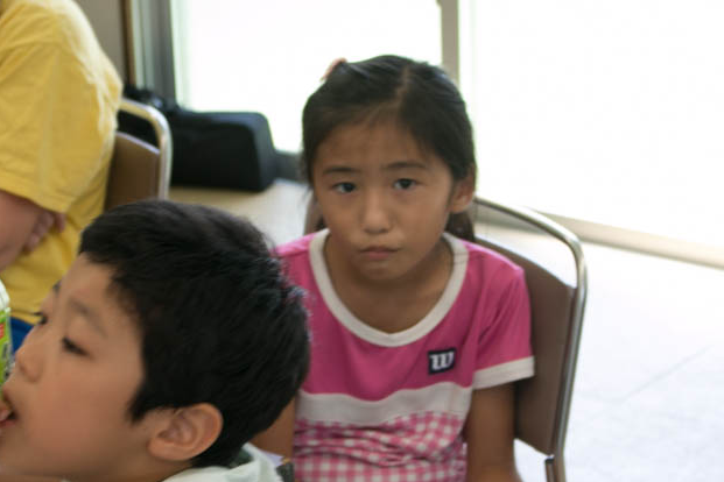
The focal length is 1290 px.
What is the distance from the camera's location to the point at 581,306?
4.98 ft

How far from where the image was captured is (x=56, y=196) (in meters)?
1.91

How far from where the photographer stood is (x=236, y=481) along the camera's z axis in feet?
3.32

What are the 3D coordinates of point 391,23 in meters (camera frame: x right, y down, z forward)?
(0.10, -0.73, 4.32)

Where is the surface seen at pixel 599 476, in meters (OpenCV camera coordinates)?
(0.48, 0.48, 2.61)

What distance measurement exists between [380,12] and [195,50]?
0.97m

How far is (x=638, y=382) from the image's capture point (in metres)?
3.02

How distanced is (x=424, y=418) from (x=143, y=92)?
3.31 metres

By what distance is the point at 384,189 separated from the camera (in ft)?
5.04

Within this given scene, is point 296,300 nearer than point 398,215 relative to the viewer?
Yes

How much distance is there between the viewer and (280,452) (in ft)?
4.99

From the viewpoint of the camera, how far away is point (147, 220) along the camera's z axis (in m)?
1.05

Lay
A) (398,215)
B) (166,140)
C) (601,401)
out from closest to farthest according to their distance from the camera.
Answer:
(398,215) < (166,140) < (601,401)

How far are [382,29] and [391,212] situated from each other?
290 cm

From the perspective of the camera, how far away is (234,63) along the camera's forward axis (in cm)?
486

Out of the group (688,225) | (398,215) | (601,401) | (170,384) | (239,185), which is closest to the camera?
(170,384)

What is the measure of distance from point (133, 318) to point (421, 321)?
2.04ft

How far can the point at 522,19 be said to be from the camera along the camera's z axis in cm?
398

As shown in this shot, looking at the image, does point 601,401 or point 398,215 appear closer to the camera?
point 398,215

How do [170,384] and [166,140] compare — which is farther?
[166,140]

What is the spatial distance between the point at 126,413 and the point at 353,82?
680 millimetres

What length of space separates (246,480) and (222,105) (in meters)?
4.01

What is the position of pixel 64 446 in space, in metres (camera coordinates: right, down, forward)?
(-0.23, 0.16, 0.99)
